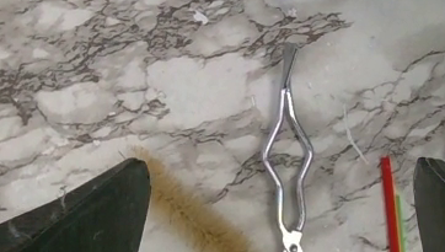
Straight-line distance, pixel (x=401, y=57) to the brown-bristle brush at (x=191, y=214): 6.4 in.
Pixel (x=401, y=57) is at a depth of 12.9 in.
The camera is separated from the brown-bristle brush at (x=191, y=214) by 12.3 in.
